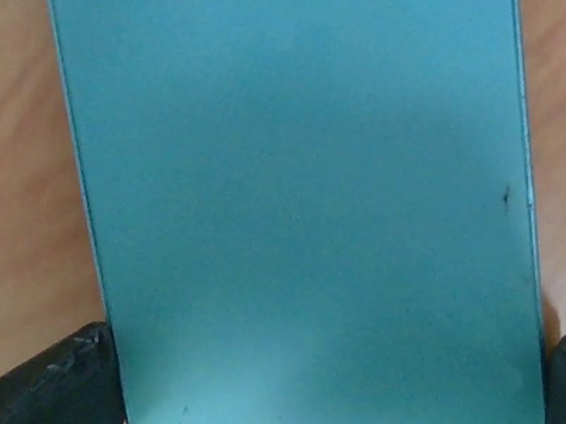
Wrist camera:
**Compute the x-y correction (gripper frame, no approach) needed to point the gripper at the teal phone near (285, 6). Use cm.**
To center the teal phone near (285, 6) on the tool axis, the gripper moves 0.8 cm left and 5.7 cm up.

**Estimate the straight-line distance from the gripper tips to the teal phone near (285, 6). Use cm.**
Measured from the fingertips, the teal phone near (285, 6) is 5.8 cm away.

